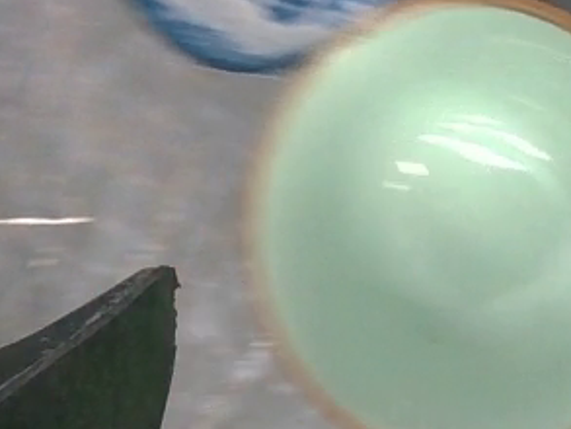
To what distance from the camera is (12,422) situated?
92 mm

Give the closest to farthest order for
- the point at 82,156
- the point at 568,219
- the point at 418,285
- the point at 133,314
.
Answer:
the point at 133,314 → the point at 568,219 → the point at 418,285 → the point at 82,156

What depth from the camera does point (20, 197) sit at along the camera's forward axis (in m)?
0.37

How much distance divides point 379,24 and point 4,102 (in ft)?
0.70

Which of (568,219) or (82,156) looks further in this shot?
(82,156)

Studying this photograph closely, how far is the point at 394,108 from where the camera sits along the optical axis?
8.94 inches

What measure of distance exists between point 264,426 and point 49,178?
0.14m

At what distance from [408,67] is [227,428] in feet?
0.53

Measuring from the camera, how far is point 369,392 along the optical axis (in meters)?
0.23

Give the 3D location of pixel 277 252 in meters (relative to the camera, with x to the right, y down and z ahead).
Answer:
(-0.001, 0.011, 0.238)

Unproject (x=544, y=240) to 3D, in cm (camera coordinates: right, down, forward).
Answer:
(6.9, 0.7, 21.7)

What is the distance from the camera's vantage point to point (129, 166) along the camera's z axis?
343 millimetres

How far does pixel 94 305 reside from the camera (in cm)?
12.8

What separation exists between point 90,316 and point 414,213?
131 millimetres

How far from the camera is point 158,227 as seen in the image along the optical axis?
336 millimetres

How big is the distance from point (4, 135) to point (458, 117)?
22.5 centimetres

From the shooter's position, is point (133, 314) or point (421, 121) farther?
point (421, 121)

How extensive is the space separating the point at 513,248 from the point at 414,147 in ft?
0.13

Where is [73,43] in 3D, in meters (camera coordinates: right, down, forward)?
(-0.085, -0.070, 0.358)

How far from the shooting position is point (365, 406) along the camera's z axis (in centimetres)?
22.4

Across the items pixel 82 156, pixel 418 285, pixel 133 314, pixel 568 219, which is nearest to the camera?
pixel 133 314

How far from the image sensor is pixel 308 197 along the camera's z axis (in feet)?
0.78
